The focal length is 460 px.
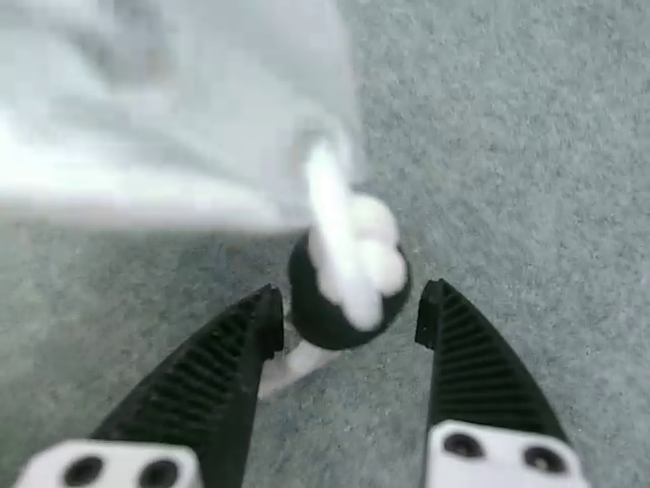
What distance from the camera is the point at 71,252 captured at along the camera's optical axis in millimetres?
214

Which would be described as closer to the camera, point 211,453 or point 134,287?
point 211,453

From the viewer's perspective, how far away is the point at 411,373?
23.0cm

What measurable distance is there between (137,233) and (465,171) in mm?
177

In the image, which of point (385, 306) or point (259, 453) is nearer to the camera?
point (385, 306)

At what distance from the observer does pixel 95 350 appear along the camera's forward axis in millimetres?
208

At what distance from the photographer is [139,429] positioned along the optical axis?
83 millimetres

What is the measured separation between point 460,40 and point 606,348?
0.20 meters

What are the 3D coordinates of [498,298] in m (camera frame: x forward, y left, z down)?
(0.247, -0.089, 0.029)

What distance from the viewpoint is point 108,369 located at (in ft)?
0.68

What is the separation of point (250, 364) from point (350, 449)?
0.426 ft

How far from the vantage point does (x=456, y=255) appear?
24.8 cm

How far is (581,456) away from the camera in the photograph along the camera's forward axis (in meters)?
0.24

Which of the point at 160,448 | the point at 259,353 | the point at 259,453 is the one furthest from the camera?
the point at 259,453

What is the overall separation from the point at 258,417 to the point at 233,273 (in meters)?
0.07

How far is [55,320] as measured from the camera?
0.21 metres

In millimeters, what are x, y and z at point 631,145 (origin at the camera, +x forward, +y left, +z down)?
(283, -184, -61)

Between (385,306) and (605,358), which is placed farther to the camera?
(605,358)

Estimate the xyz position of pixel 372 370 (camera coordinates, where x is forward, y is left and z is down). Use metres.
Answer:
(0.227, -0.020, 0.062)

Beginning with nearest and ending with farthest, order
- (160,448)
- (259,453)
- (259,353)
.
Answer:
(160,448) → (259,353) → (259,453)

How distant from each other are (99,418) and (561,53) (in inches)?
12.81

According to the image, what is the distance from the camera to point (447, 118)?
264 mm

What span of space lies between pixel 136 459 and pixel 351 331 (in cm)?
6.3
